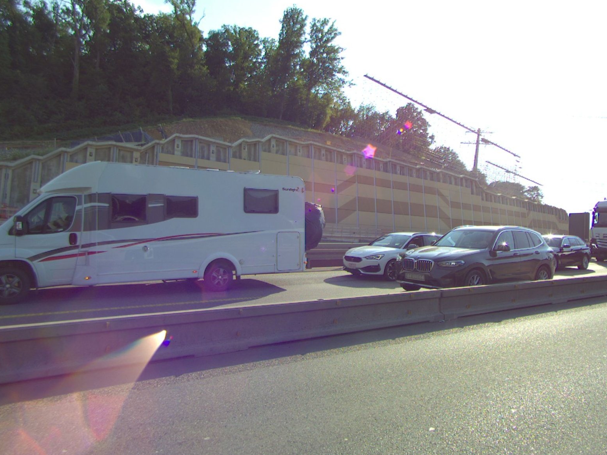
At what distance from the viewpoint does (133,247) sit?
7.82m

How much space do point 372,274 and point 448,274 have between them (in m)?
4.19

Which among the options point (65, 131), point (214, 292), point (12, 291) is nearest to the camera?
point (12, 291)

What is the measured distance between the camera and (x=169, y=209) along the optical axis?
970 cm

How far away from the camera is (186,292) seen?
328 inches

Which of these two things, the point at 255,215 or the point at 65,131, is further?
the point at 65,131

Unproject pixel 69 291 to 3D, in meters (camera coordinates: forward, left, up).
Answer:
(7.80, 4.88, -1.28)

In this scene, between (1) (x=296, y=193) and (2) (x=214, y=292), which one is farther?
(1) (x=296, y=193)

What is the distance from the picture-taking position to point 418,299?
6591 mm

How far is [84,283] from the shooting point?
7419mm

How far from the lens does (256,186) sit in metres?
9.37

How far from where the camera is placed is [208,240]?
28.4 ft

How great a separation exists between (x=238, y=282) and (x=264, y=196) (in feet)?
7.28

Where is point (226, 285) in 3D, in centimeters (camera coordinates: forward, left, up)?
(909, 185, -133)

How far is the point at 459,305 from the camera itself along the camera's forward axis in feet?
23.3

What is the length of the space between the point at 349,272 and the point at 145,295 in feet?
22.6

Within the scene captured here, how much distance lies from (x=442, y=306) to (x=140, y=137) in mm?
51499

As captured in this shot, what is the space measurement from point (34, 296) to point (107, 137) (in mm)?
47577

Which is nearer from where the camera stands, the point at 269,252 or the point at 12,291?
the point at 12,291

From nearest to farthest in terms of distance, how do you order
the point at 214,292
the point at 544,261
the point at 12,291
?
the point at 12,291, the point at 214,292, the point at 544,261

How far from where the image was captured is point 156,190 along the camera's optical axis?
804cm

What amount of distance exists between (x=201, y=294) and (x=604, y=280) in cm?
1042

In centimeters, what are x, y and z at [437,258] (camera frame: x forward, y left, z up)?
(885, -301, -66)
